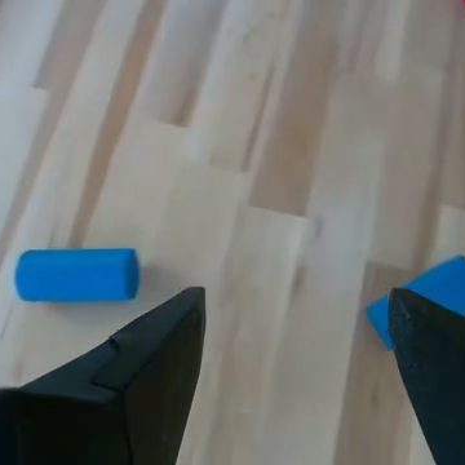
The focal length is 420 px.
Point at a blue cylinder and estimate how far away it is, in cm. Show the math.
Location: (63, 275)
Edge pixels: (16, 276), (138, 274)
Size in pixels = sqrt((138 - 16)**2 + (276 - 274)**2) = 122 px
Physical size ~ 6.5 cm
Depth = focal length * physical size / size in pixels = 420 * 6.5 / 122 = 22.4 cm
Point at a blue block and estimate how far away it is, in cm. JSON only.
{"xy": [451, 284], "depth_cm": 23.6}
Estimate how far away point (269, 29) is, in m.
0.307
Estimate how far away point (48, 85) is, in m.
0.286
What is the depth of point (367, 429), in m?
0.241
